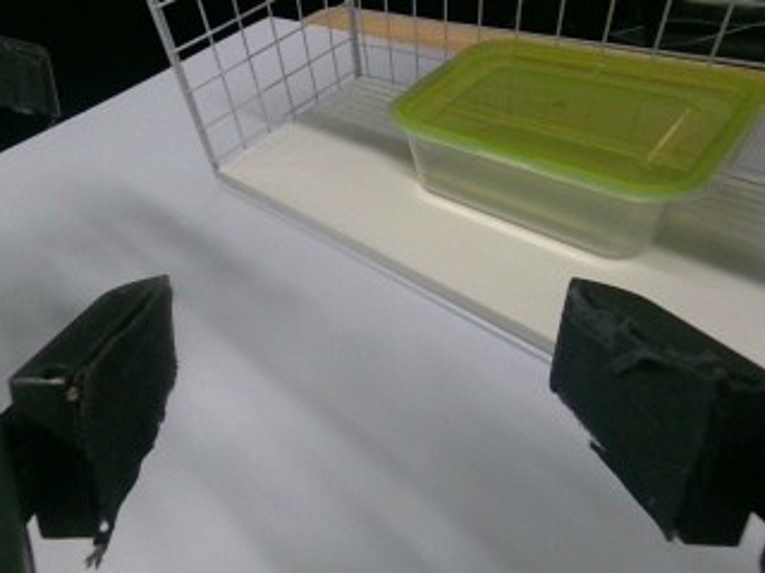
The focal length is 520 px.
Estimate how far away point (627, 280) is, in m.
0.234
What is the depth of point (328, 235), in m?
0.305
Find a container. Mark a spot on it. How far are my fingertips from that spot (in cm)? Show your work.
Where the fingertips would meet: at (353, 316), depth: about 11.2 cm
Container: at (567, 137), depth: about 31.2 cm
Ahead = object depth - fingertip depth = 31.2 - 11.2 = 20.0 cm
Right of the fingertips: about 14.5 cm
Down from the fingertips: about -9.6 cm
Total distance = sqrt(ahead^2 + right^2 + down^2) = sqrt(20.0^2 + 14.5^2 + (-9.6)^2) = 26.5 cm
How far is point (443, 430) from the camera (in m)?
0.216
